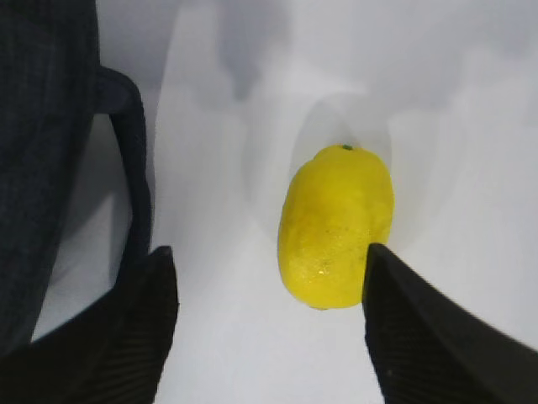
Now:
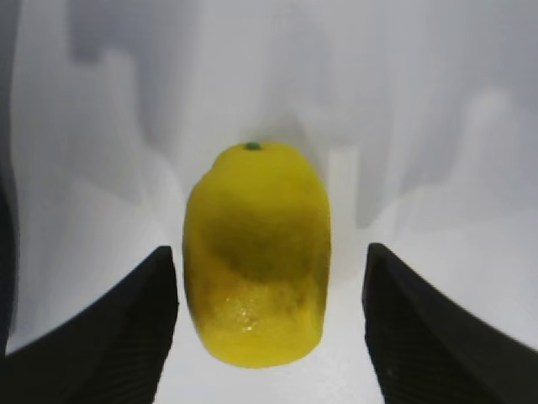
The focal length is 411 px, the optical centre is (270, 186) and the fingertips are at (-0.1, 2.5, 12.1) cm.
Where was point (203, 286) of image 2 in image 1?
[297, 233]
